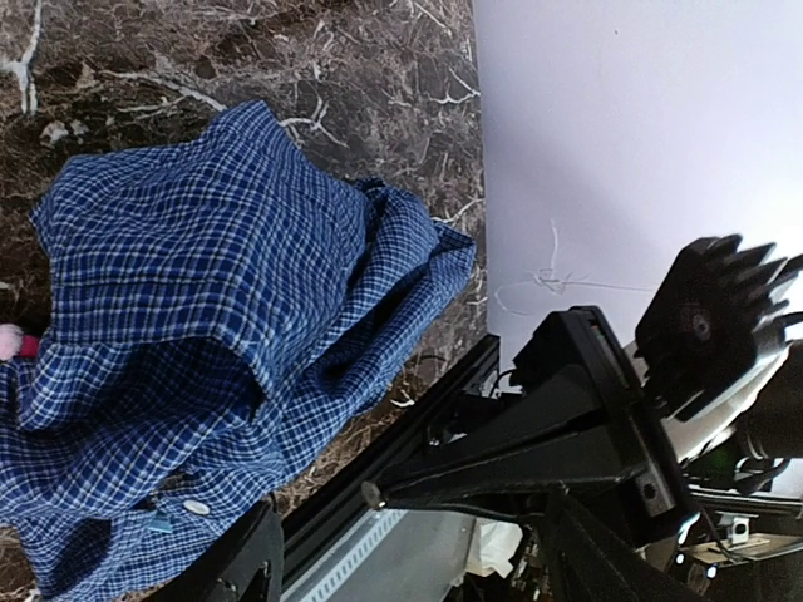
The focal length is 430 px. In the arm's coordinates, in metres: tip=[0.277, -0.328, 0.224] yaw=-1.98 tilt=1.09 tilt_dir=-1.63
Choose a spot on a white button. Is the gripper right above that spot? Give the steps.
White button: pixel (198, 508)
Where the gripper would land: (206, 449)
Gap right in the picture ≈ 0.017 m
Gap up in the picture ≈ -0.052 m
Picture right, in the arm's axes = (cos(yaw), sin(yaw)) = (cos(-1.98), sin(-1.98)) = (-0.398, -0.917)
Picture up, in the arm's axes = (-sin(yaw), cos(yaw)) = (0.917, -0.398)
Move = gap right * picture right + gap up * picture up = 0.017 * (-0.398, -0.917) + (-0.052) * (0.917, -0.398) = (-0.054, 0.005) m
Goal = tip + move = (0.277, -0.328) + (-0.054, 0.005) = (0.223, -0.323) m
Length of the move = sqrt((-0.054)^2 + 0.005^2) = 0.054 m
Lined up (within 0.02 m)? 0.054 >= 0.02, so no
